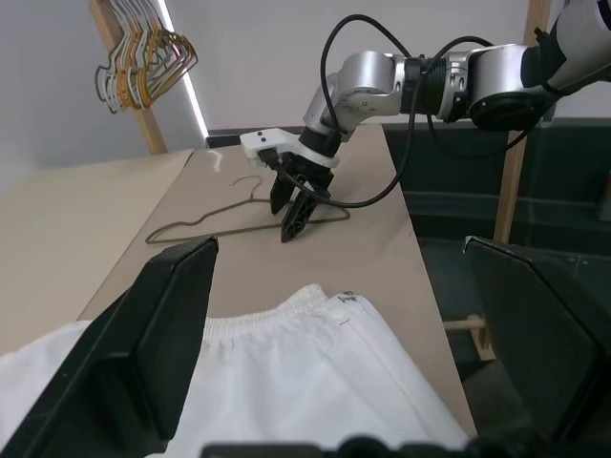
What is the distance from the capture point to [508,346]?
84mm

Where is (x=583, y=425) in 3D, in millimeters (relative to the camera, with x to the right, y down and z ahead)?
(47, 33, 64)

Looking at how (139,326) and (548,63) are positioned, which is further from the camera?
(548,63)

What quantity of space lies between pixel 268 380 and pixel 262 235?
0.221m

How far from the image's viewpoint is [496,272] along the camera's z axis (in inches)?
3.56

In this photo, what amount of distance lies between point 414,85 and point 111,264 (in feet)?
1.427

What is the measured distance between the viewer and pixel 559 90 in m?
0.332

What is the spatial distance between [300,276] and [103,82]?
53.2cm

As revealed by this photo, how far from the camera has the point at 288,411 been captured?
0.285 metres

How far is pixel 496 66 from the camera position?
14.00 inches

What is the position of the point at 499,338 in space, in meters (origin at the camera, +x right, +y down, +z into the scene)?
(0.045, 0.025, 0.088)

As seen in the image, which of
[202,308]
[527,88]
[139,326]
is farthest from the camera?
[527,88]

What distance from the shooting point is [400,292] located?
0.370m

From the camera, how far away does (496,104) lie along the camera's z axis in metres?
0.361

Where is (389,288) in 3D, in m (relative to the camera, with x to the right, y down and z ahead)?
(0.082, 0.055, 0.376)

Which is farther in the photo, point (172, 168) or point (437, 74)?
point (172, 168)

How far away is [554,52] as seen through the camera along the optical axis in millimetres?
315

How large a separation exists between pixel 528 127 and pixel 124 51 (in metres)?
0.671

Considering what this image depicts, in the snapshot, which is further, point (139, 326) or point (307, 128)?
point (307, 128)

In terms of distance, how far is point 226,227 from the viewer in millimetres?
523

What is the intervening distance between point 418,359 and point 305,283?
0.467 ft

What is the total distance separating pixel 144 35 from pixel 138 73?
98mm

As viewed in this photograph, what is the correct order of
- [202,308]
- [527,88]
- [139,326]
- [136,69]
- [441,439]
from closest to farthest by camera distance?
[139,326]
[202,308]
[441,439]
[527,88]
[136,69]
